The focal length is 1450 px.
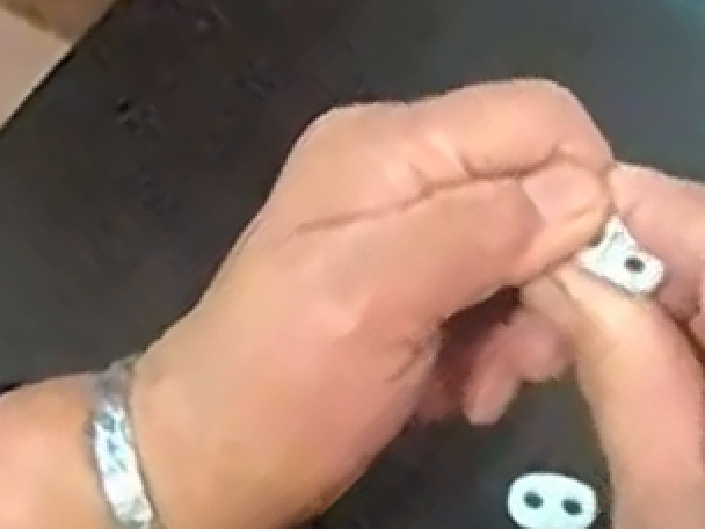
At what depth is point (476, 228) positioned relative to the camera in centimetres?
27.6

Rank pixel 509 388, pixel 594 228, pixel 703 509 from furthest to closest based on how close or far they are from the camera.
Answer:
1. pixel 509 388
2. pixel 594 228
3. pixel 703 509

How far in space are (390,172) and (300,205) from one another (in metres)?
0.018

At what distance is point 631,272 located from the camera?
287 mm

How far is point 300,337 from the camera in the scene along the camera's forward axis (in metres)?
0.268

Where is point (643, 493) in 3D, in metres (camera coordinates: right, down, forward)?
(0.054, 0.042, 0.264)

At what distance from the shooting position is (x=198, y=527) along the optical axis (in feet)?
0.961

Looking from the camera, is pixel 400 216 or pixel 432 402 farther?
pixel 432 402

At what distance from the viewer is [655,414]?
0.880 ft

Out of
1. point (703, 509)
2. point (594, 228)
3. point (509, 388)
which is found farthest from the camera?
point (509, 388)

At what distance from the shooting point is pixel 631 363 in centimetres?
27.5

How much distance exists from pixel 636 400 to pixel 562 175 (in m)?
0.047

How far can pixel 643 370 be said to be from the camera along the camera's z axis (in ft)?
0.896

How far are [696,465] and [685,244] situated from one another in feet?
0.132

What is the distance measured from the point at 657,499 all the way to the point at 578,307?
0.042m

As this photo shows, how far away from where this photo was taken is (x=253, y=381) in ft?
0.894

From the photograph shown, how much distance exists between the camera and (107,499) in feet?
0.963

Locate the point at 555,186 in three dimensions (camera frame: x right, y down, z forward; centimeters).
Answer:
(4.0, -1.5, 28.2)

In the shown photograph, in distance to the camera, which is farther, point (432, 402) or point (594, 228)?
point (432, 402)

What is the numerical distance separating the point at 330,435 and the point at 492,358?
4.7 cm

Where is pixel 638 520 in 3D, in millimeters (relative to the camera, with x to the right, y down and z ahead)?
(53, 47, 264)

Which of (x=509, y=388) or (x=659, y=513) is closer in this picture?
(x=659, y=513)

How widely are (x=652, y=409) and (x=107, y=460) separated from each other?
0.362 feet
